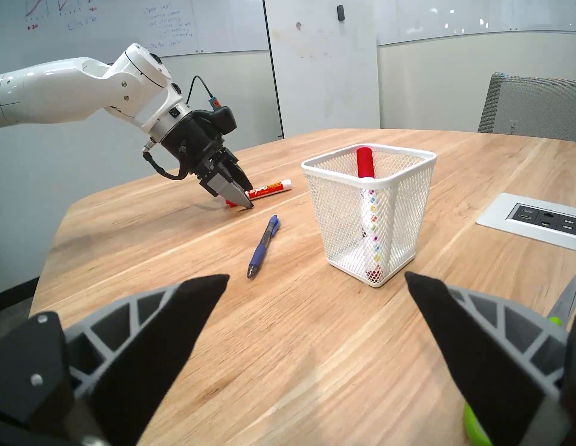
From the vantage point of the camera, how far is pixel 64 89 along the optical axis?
12.65 inches

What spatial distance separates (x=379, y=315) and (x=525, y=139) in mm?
750

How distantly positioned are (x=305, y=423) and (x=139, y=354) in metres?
0.137

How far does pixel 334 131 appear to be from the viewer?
105.6cm

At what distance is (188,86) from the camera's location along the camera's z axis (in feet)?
6.240

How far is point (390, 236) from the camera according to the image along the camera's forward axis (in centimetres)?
23.6

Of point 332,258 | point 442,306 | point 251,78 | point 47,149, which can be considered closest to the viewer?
point 442,306

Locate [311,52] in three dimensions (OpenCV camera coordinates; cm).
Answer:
(16.9, -131.6, 208.4)

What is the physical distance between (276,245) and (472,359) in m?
0.297

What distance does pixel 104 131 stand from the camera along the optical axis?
5.538 ft

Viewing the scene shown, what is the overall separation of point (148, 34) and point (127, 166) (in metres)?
0.847

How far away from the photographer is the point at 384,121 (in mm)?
2859

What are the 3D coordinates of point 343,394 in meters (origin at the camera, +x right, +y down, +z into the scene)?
(0.034, 0.110, 0.179)

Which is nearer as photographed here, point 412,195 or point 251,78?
point 412,195

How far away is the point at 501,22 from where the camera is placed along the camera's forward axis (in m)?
1.692

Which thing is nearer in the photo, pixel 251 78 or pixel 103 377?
pixel 103 377

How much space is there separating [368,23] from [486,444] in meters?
2.980

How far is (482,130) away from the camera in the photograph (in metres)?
0.947

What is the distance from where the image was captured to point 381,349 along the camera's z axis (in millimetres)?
203

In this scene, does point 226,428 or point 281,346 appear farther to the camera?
point 281,346

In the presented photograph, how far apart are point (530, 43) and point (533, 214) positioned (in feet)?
7.624

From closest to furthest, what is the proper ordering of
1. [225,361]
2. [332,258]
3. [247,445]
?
[247,445], [225,361], [332,258]

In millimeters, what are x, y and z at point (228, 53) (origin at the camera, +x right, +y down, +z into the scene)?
(-448, -1227, 1984)
